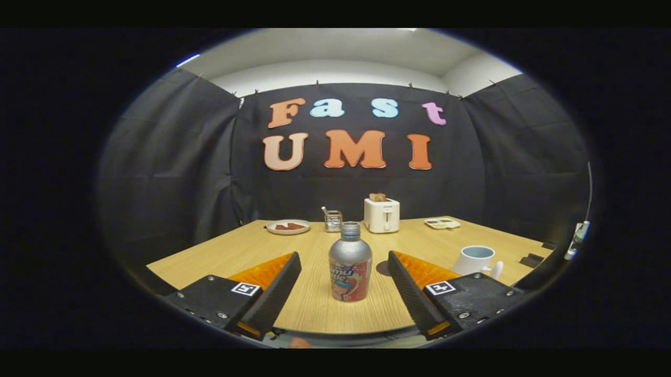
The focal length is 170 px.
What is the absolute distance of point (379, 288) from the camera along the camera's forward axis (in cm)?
28.6

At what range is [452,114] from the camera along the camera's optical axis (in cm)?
85.6

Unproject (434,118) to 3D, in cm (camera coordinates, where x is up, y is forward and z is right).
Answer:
(56.8, 86.9, 61.0)

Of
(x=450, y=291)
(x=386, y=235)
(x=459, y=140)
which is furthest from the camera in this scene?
(x=459, y=140)

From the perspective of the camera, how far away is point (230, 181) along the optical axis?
3.132ft

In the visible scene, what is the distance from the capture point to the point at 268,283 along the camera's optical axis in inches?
3.57

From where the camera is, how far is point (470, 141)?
860mm

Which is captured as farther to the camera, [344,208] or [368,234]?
[344,208]

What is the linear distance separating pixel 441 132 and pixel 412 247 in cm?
85.5

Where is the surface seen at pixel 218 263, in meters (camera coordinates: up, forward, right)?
(-0.220, 0.361, -0.341)

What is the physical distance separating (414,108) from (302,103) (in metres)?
0.704

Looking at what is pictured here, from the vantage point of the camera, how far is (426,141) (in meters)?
0.882

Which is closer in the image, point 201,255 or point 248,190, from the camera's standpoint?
point 201,255

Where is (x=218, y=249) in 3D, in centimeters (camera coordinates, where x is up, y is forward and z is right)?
(-21.3, 45.6, -41.3)

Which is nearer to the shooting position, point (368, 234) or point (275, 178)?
point (368, 234)

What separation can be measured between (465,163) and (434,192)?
1.138ft

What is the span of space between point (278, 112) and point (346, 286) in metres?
1.100

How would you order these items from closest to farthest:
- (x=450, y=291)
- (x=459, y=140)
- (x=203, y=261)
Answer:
(x=450, y=291) < (x=203, y=261) < (x=459, y=140)

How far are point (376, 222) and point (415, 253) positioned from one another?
245 mm

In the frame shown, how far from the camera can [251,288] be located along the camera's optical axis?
72mm

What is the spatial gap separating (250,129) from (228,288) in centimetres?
115.7

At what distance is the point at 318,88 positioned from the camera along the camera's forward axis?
0.898m

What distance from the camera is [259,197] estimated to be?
966 mm
